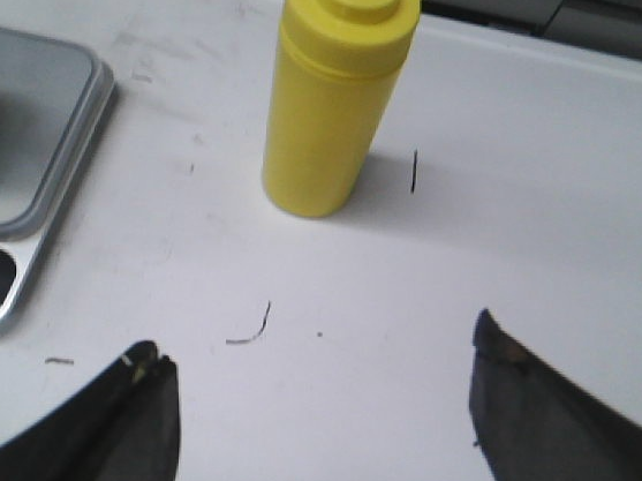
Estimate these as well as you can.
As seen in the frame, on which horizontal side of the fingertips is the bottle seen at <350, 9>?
Right.
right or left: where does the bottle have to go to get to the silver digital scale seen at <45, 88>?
Left.
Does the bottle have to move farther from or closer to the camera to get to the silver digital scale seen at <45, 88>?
Farther.
